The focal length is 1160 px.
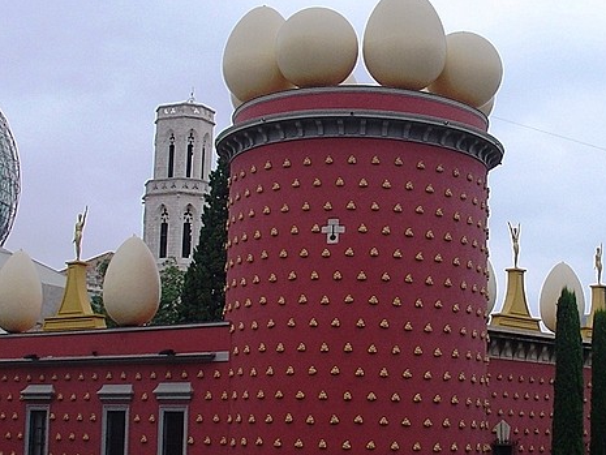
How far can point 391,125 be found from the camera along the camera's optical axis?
103ft

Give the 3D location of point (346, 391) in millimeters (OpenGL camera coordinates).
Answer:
(1109, -4245, -29945)

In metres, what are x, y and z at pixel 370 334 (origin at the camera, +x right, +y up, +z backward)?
(1.77, -2.78, -30.23)

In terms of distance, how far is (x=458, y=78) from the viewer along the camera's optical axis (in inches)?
1292

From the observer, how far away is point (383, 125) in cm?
3122

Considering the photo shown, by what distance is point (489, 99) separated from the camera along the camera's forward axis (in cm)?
3417

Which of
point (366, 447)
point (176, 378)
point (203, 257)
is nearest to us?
point (366, 447)

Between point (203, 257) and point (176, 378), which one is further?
point (203, 257)

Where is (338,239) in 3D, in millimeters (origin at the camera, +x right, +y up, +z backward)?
(934, -310, -30849)

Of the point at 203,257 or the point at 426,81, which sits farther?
the point at 203,257

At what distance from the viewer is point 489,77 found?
33228 mm

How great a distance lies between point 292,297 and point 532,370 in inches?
422

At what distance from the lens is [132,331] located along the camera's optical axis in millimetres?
36434

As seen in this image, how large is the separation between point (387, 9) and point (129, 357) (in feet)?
43.6

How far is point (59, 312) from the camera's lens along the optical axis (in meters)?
40.3

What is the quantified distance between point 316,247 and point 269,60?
5729 millimetres

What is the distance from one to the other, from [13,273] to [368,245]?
15748mm

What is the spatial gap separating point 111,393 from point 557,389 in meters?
13.8

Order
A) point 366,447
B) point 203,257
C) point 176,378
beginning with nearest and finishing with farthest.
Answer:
1. point 366,447
2. point 176,378
3. point 203,257

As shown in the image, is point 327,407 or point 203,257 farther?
point 203,257

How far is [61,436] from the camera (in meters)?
38.0

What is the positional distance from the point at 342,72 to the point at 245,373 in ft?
28.3

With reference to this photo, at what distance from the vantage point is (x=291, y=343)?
30825mm
